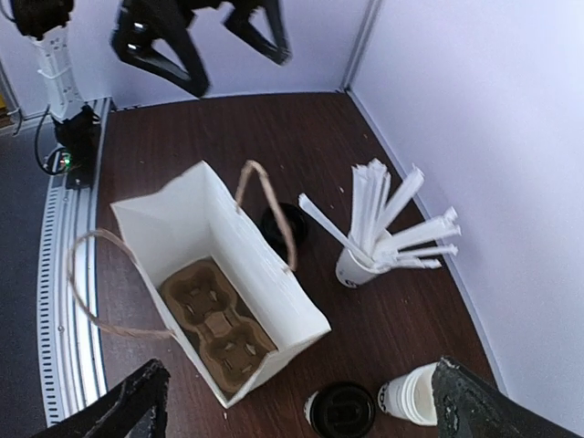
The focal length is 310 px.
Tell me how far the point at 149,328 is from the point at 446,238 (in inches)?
25.34

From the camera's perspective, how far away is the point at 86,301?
0.440m

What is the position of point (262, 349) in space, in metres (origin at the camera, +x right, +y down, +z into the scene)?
(-0.055, 0.212, 0.466)

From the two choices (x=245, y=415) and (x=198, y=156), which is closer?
(x=245, y=415)

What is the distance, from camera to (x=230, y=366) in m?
0.445

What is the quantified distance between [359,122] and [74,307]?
81.0cm

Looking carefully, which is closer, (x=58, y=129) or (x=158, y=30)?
(x=158, y=30)

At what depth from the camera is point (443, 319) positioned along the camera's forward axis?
0.555 metres

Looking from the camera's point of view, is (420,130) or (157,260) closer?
(157,260)

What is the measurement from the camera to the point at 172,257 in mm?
429

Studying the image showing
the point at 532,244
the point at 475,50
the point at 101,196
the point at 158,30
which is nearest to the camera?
the point at 158,30

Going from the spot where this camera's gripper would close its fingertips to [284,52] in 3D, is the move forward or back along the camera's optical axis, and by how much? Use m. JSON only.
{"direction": "forward", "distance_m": 0.128}

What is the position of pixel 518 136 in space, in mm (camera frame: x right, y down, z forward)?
(398, -144, 444)

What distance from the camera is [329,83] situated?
93.3 centimetres

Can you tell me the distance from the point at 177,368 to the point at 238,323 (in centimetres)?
12.7

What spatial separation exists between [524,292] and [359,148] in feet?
1.696

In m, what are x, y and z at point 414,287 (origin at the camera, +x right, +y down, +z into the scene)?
(0.238, 0.143, 0.584)

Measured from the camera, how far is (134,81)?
71.1 cm

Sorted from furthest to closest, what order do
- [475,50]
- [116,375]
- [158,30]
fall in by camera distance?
[475,50] → [116,375] → [158,30]

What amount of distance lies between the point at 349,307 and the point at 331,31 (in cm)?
72.8

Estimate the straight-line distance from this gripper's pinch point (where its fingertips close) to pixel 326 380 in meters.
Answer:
0.429

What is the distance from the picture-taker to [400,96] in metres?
0.729

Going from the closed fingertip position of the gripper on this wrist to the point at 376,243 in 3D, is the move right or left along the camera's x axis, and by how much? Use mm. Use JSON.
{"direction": "right", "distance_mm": 131}

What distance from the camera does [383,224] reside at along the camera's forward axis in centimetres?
48.5

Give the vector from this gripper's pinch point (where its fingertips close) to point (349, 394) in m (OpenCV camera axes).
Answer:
(0.066, 0.170, 0.252)

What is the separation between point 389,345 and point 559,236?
36.2cm

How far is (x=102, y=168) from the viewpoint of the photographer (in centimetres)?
59.0
